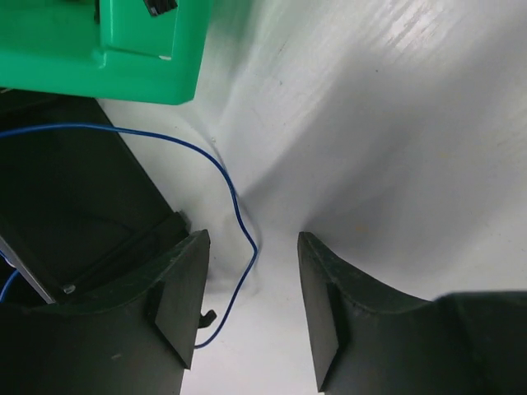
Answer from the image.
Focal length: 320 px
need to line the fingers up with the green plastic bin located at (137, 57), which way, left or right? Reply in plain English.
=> For the green plastic bin located at (137, 57), it's left.
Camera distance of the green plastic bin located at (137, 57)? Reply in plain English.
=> Estimated at 8.9 cm.
